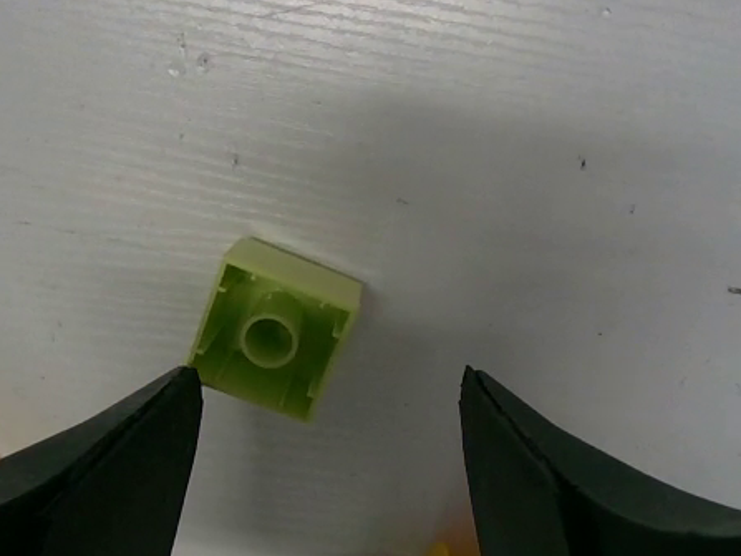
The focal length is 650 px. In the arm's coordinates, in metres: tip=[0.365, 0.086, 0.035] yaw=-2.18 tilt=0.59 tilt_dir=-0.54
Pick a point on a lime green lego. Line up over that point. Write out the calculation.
Lime green lego: at (277, 324)
Going straight down, the gripper lands at: (330, 383)
Offset right in the picture ~ -0.013 m
Offset up in the picture ~ 0.013 m
Picture right, in the arm's axes = (cos(yaw), sin(yaw)) = (cos(-2.18), sin(-2.18)) = (-0.572, -0.820)
Picture up, in the arm's axes = (-sin(yaw), cos(yaw)) = (0.820, -0.572)
Move = offset right * picture right + offset up * picture up = -0.013 * (-0.572, -0.820) + 0.013 * (0.820, -0.572) = (0.018, 0.003) m
Goal = tip + move = (0.365, 0.086) + (0.018, 0.003) = (0.383, 0.089) m
Length of the move = sqrt(0.018**2 + 0.003**2) = 0.018 m
Lined up already (within 0.02 m)? 0.018 < 0.02, so yes
